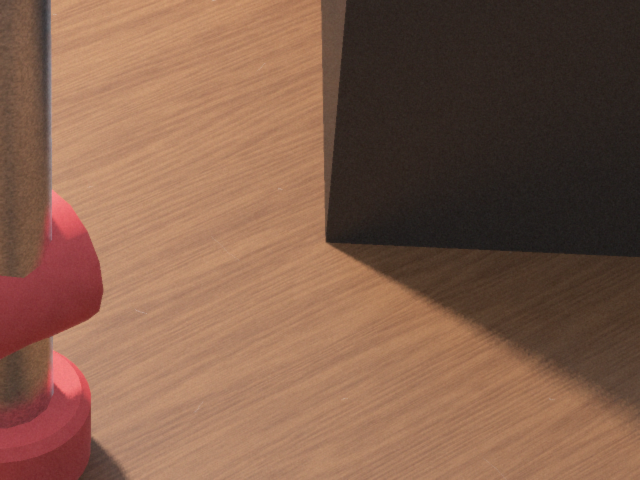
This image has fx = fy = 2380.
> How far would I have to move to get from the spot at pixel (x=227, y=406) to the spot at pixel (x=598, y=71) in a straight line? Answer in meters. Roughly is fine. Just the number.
0.22
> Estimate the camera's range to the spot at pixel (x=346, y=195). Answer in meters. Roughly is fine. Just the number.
1.11
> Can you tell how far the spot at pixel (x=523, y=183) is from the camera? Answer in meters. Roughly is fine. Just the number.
1.10
